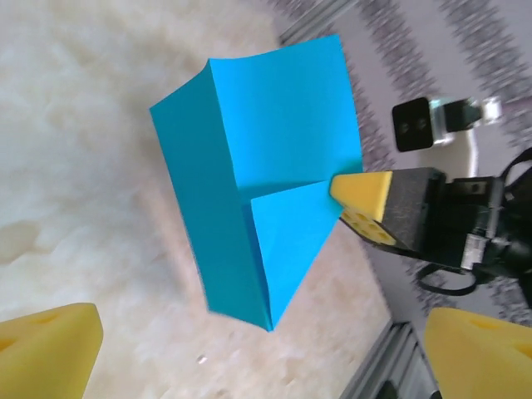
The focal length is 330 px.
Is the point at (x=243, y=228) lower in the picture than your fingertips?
no
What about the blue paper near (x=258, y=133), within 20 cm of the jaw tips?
yes
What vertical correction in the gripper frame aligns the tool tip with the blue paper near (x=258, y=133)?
up 2.2 cm
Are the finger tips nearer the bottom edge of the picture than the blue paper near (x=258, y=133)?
yes
